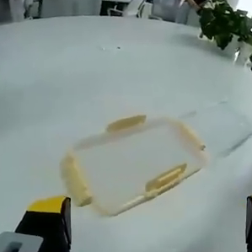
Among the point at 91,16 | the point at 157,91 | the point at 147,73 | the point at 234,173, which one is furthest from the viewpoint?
the point at 91,16

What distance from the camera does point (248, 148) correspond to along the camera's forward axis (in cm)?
27.3

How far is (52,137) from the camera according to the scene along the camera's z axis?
0.801 feet

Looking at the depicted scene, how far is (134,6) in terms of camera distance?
2.583m

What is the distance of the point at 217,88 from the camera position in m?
0.435

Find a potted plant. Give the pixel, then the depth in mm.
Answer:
[231,25], 615 mm

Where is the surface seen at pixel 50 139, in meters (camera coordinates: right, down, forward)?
(-0.111, 0.020, 0.241)

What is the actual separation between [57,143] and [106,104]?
0.379 feet

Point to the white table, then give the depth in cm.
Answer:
(54, 88), 33.0 cm

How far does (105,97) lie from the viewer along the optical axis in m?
0.329

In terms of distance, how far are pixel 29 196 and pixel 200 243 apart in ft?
0.649

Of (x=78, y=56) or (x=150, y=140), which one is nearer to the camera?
(x=150, y=140)

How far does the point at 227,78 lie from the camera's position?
50.1 cm

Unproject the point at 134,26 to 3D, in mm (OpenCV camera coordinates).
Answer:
(21, -509, 823)

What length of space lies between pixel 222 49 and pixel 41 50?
79.3 centimetres

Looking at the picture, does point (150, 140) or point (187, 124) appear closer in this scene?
point (150, 140)

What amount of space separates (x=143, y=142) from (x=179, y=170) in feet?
0.257

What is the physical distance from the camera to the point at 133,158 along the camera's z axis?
0.779 ft

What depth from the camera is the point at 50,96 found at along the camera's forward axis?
31.1cm
